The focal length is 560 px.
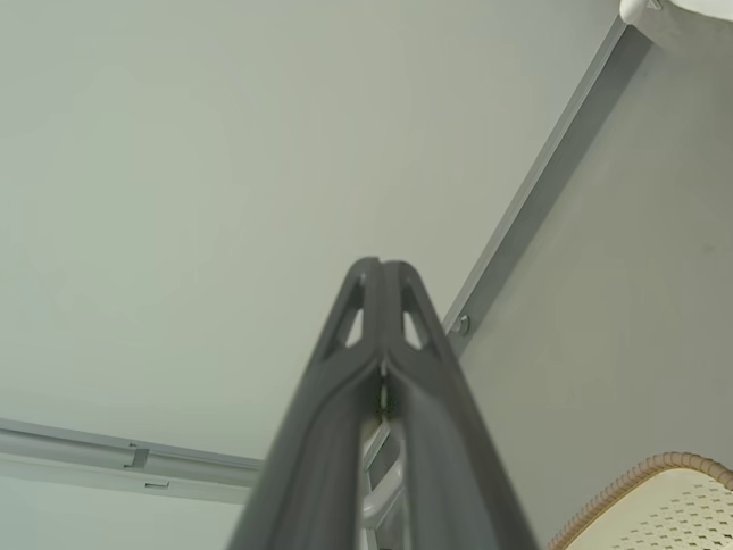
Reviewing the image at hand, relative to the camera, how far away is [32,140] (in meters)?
0.660

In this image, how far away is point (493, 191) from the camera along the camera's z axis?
2.522 ft

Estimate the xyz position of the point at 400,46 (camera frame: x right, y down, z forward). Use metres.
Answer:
(0.042, -0.274, 0.646)

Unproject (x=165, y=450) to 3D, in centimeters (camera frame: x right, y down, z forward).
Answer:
(-33.4, 29.2, 95.1)

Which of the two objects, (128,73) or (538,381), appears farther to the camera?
(538,381)

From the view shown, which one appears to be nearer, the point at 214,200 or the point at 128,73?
the point at 128,73

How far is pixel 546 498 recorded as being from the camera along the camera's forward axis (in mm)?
700

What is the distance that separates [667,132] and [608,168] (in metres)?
0.094

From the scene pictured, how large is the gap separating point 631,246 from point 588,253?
75 millimetres

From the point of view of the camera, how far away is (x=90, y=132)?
0.665 metres

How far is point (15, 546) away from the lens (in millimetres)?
730

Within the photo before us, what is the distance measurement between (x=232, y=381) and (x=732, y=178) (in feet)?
2.421

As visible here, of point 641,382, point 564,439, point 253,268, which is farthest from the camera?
point 253,268

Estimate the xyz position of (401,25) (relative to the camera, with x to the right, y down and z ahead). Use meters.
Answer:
(0.042, -0.293, 0.633)

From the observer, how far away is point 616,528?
1.469ft

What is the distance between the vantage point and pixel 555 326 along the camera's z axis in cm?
75.5

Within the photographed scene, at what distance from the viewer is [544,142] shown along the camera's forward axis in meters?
0.736

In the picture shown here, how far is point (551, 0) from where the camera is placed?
63.2 cm

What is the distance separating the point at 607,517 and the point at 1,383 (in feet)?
2.818

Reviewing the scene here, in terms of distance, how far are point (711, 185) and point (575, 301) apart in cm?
22.2

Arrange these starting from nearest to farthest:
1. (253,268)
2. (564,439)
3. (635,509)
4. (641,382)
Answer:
(635,509), (641,382), (564,439), (253,268)

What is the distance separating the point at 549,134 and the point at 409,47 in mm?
225

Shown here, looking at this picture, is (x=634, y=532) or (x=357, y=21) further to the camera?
(x=357, y=21)
